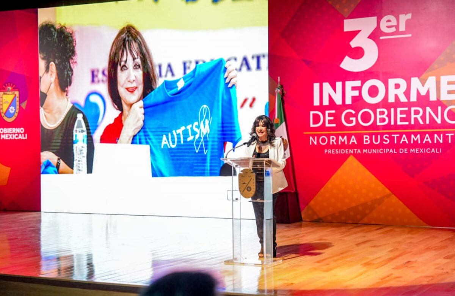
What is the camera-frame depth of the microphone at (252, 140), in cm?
546.9
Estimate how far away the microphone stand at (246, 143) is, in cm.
545.3
